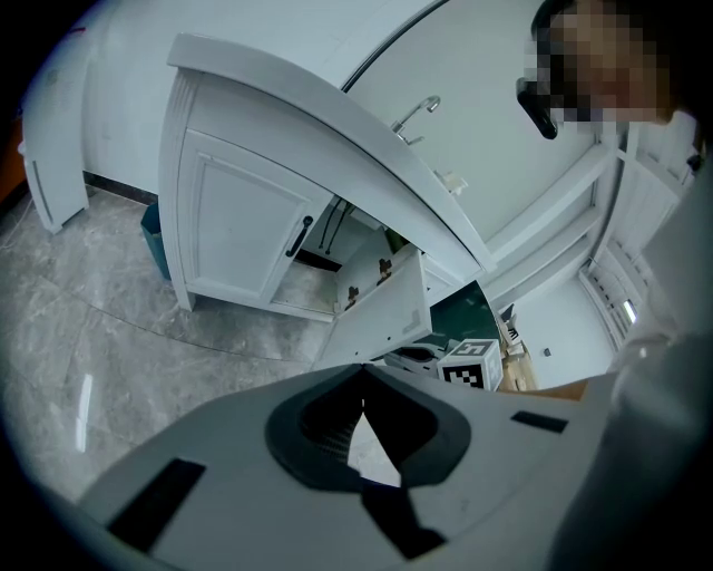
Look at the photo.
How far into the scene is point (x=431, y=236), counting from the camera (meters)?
Approx. 0.411m

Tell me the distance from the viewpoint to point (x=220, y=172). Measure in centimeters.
Approx. 21.1cm

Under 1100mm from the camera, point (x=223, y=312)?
Yes

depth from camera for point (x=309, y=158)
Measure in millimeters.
Approx. 233mm

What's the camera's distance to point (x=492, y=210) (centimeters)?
Approx. 107.6cm

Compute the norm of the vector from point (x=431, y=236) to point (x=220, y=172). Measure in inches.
Approx. 19.0in

